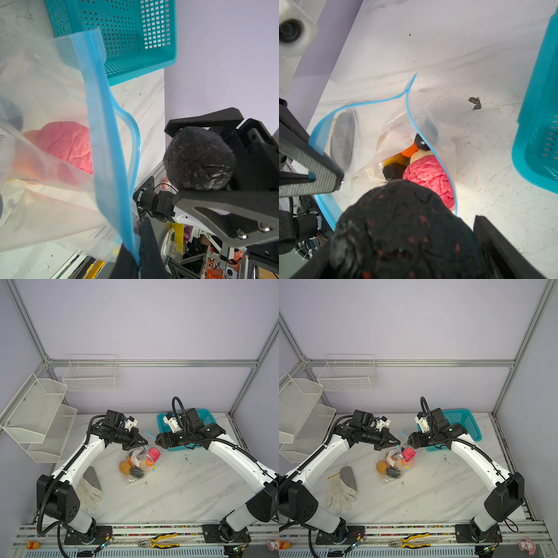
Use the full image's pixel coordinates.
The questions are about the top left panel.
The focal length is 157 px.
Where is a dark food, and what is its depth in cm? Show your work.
Location: (199, 162)
Endpoints: (198, 190), (200, 127)
Size in the image = sqrt((200 - 198)^2 + (190 - 127)^2) = 63 px
Physical size ≈ 4.7 cm
Depth = focal length * physical size / size in the image = 157 * 4.7 / 63 = 11.7 cm
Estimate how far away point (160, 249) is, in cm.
80.8
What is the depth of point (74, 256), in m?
0.370
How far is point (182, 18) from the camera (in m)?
0.617
